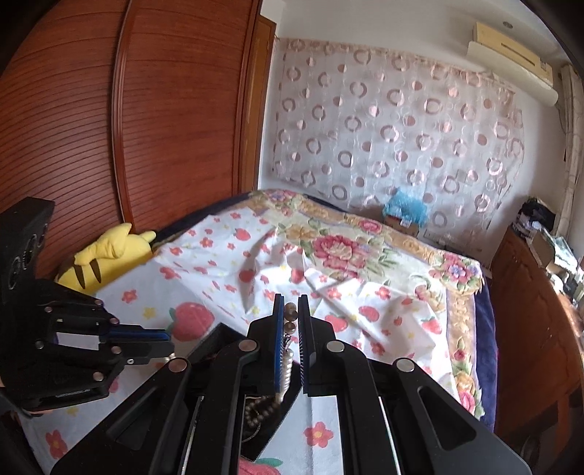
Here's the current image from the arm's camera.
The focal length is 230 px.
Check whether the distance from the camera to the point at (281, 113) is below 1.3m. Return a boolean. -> false
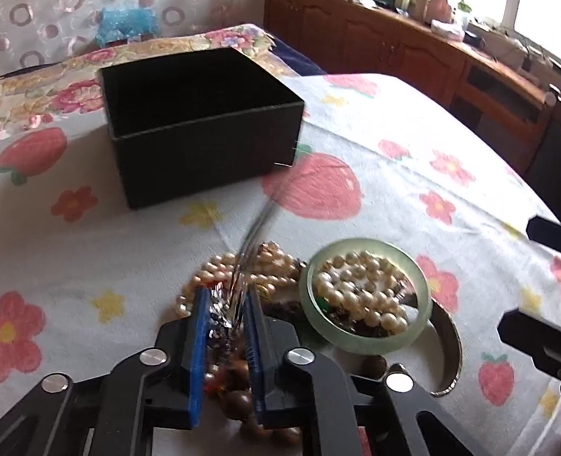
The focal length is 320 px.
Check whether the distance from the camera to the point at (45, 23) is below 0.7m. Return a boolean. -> false
